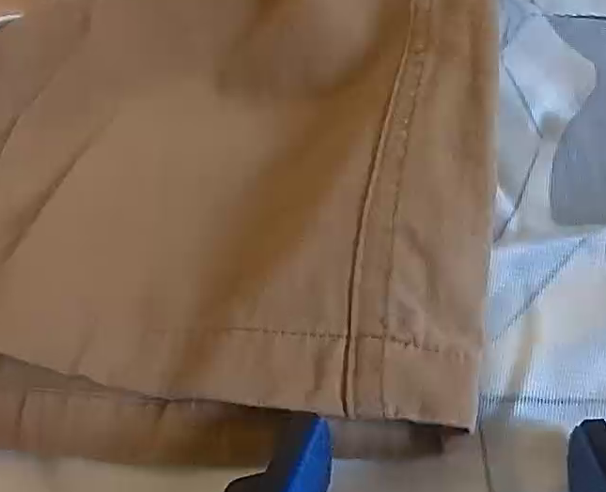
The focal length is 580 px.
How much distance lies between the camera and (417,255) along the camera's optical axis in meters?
0.149

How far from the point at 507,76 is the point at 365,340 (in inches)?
4.83

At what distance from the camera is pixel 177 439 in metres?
0.151

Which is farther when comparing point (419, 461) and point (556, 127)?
point (556, 127)

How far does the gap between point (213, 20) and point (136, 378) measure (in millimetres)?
153

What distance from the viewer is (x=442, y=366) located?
13.4 cm

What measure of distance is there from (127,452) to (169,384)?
25 millimetres

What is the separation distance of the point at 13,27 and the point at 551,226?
0.289m

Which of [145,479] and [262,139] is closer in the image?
[145,479]

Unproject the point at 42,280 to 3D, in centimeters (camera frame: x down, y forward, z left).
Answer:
(1.1, 18.8, 9.1)

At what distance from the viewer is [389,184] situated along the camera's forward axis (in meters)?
0.162

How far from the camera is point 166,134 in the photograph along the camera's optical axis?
0.687 feet

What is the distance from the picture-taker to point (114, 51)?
0.810 feet

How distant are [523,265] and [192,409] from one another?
10.1cm

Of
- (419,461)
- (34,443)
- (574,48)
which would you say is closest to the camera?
(419,461)

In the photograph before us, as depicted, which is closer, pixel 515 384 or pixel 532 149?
pixel 515 384

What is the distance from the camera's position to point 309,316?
0.148 m

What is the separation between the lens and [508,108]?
7.60 inches

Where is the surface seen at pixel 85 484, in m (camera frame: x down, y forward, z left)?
(0.068, 0.155, 0.068)

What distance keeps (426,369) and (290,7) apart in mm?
155

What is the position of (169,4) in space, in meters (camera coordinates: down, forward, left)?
(-0.109, 0.247, 0.066)

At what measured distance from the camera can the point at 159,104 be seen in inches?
8.68

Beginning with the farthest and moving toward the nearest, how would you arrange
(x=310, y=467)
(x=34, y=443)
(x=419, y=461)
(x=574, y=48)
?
(x=574, y=48), (x=34, y=443), (x=419, y=461), (x=310, y=467)
